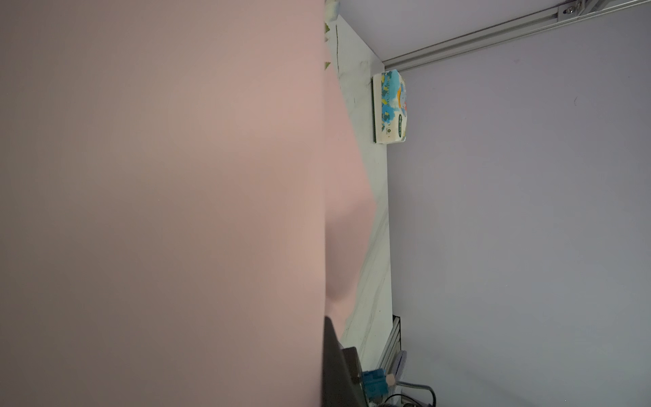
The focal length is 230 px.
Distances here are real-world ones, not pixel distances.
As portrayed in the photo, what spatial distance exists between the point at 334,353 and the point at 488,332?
0.77 meters

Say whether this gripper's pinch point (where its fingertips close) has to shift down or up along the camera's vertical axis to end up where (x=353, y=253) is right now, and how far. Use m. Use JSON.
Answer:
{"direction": "down", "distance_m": 0.046}

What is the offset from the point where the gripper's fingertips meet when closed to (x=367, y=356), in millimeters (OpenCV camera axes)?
(106, 277, 421)

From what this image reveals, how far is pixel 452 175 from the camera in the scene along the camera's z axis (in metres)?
0.62

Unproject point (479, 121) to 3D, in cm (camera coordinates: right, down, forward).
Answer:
(39.8, -18.5, 57.2)

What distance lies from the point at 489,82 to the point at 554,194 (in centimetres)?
28.2

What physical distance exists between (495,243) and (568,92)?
0.34 metres

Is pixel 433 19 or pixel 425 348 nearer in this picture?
pixel 433 19

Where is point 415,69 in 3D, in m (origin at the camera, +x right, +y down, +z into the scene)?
(0.262, -0.337, 0.631)

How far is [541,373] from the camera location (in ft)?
1.89

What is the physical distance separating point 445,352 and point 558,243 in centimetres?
41.5

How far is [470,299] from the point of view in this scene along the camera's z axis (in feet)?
2.09

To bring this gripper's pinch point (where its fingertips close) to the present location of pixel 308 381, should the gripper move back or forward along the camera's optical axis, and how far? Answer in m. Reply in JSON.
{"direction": "back", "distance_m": 0.031}

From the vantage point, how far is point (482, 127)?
57.1cm

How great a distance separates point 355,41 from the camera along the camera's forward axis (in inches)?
17.55

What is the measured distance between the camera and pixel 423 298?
2.311ft

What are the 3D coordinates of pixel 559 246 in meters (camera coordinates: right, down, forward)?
(0.549, 0.098, 0.525)

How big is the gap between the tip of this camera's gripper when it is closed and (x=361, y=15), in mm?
510

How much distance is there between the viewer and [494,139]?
56.1cm

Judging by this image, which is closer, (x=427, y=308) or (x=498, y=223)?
(x=498, y=223)

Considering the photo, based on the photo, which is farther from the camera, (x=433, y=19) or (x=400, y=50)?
(x=400, y=50)

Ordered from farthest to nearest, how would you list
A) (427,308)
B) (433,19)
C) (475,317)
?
(427,308), (475,317), (433,19)

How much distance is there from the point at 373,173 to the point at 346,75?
0.698 feet

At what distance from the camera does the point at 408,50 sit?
592mm

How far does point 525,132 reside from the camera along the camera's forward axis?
1.738 ft

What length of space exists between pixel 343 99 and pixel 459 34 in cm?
37.2

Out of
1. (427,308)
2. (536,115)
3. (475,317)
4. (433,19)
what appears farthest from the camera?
(427,308)
